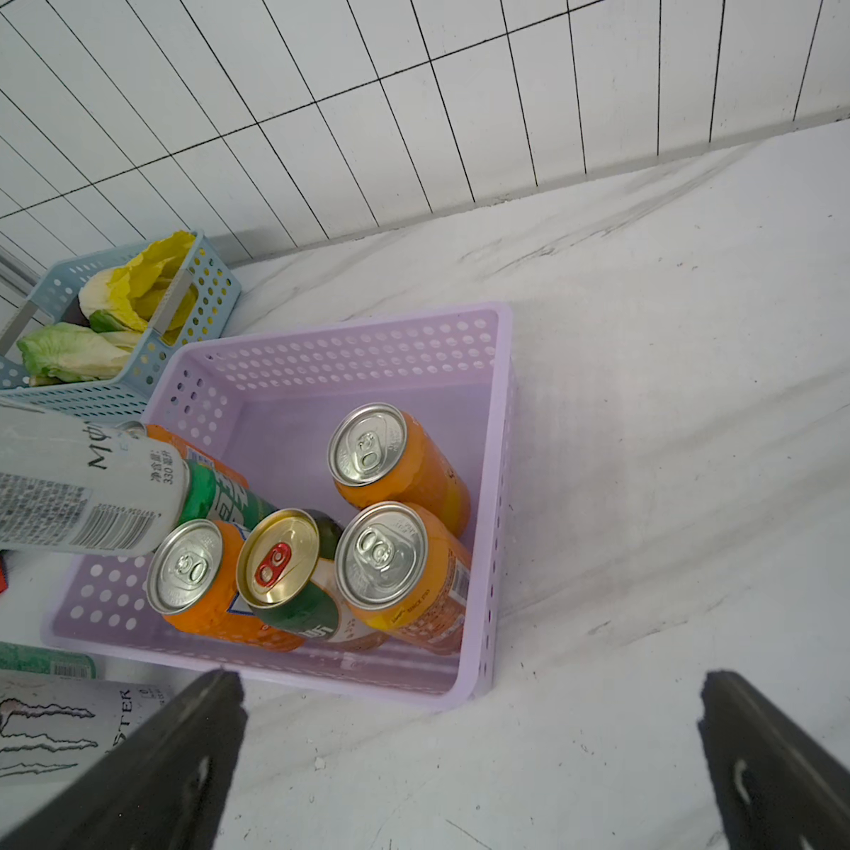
Input: The slim silver-white can at (8, 479) closer than 11 centimeters to the fingertips? Reply YES or NO.
Output: NO
